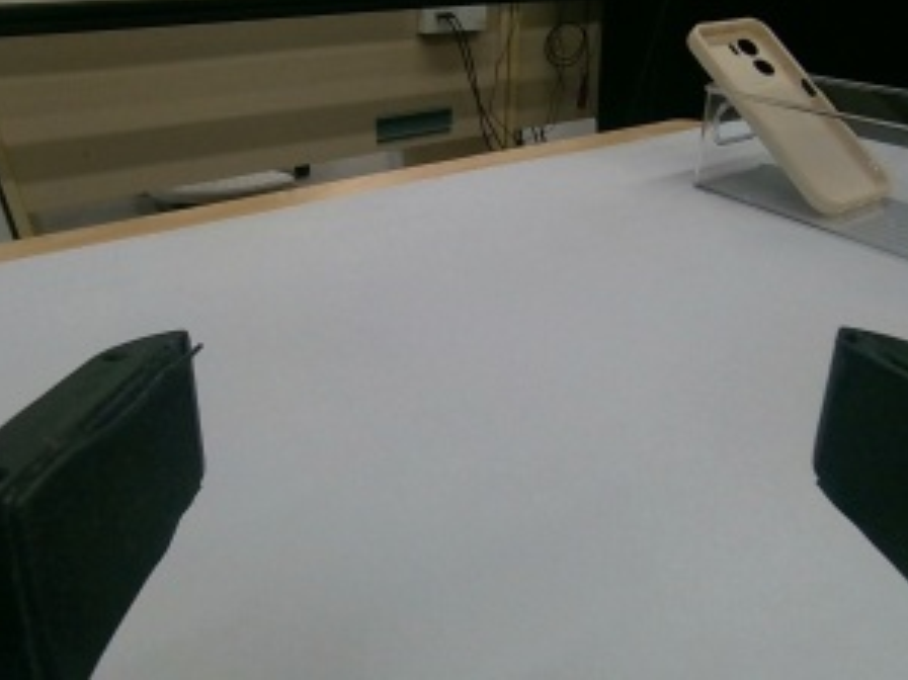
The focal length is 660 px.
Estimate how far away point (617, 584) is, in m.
0.190
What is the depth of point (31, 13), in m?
0.915
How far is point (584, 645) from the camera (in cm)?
17.4
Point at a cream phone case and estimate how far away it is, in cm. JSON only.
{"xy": [839, 177], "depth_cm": 44.3}
